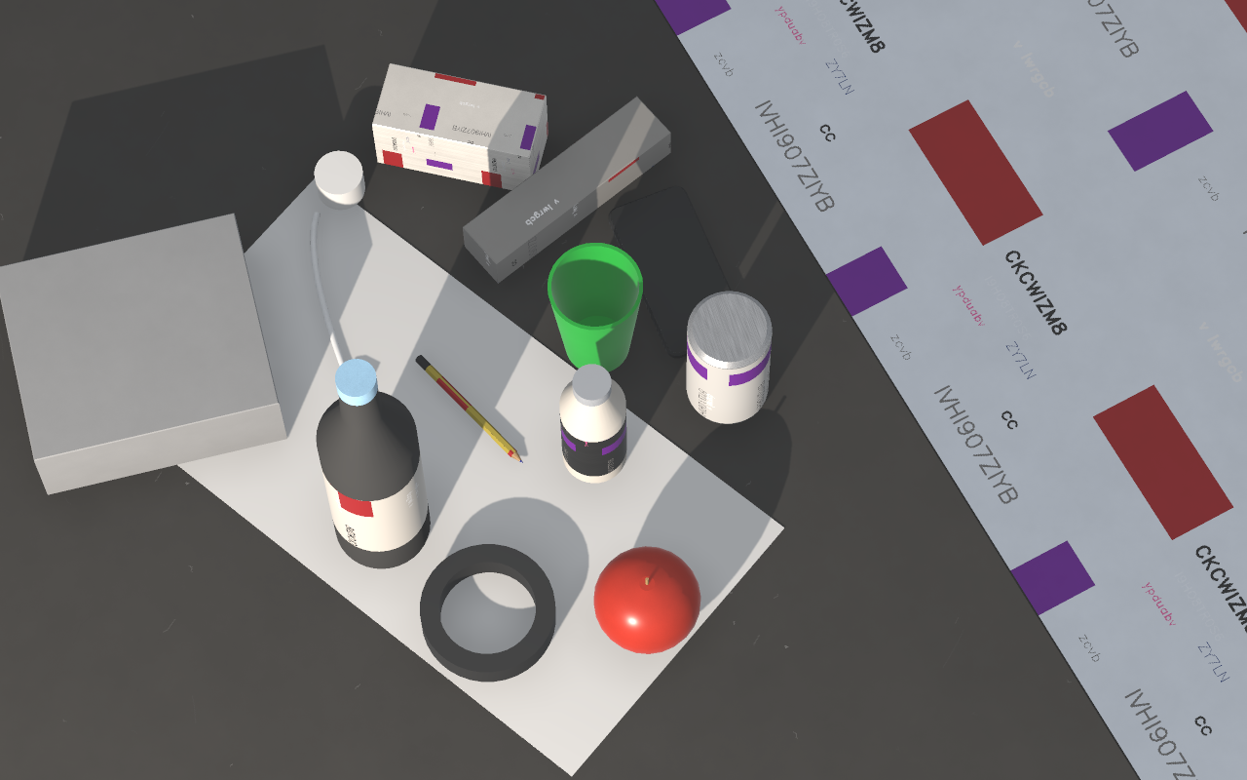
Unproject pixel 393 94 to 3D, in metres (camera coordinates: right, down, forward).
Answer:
(-0.187, -0.240, 3.198)

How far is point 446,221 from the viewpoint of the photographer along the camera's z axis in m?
3.232

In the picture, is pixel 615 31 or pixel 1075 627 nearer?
pixel 615 31

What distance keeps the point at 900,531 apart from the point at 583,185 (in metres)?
0.383

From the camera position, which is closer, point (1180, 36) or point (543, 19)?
point (543, 19)

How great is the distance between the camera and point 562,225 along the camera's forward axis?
3.211m

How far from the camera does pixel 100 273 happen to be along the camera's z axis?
3.133 m

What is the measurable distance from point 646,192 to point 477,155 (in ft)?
0.482

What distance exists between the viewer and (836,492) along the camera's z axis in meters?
3.138

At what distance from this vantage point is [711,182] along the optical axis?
3244 millimetres

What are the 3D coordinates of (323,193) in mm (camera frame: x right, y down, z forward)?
(-245, -160, 3216)

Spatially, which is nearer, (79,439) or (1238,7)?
(79,439)

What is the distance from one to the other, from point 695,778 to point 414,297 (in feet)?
1.526

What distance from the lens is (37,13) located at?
10.858 feet

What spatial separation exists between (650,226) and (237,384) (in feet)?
1.219

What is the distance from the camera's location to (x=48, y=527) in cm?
313.3

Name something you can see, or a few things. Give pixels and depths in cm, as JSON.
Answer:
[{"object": "pencil", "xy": [468, 408], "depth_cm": 316.0}, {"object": "box", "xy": [567, 189], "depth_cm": 319.9}]

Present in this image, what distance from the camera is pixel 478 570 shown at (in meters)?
3.108
